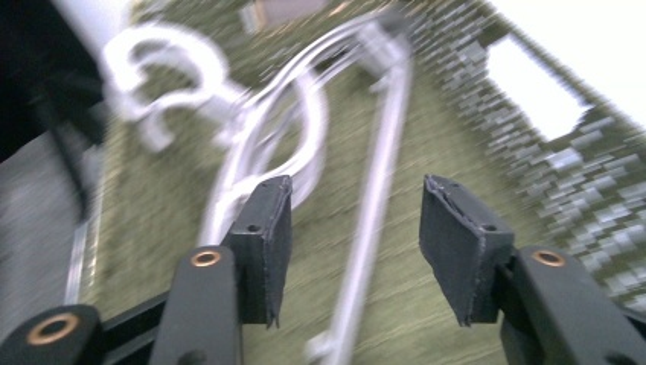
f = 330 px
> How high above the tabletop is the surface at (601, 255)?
Around 3.7 centimetres
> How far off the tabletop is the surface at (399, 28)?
Around 2.5 centimetres
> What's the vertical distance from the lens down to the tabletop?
Around 24.1 centimetres
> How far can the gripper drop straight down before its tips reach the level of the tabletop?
Around 14.1 centimetres
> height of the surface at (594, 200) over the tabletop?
Around 6.1 centimetres
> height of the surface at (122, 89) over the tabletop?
Around 11.7 centimetres
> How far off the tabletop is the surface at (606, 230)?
Around 5.3 centimetres
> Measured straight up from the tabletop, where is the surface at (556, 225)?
Around 2.1 centimetres
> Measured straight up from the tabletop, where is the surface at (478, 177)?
Around 0.0 centimetres
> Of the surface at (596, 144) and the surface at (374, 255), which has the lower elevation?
The surface at (374, 255)
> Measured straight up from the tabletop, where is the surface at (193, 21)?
Around 8.2 centimetres
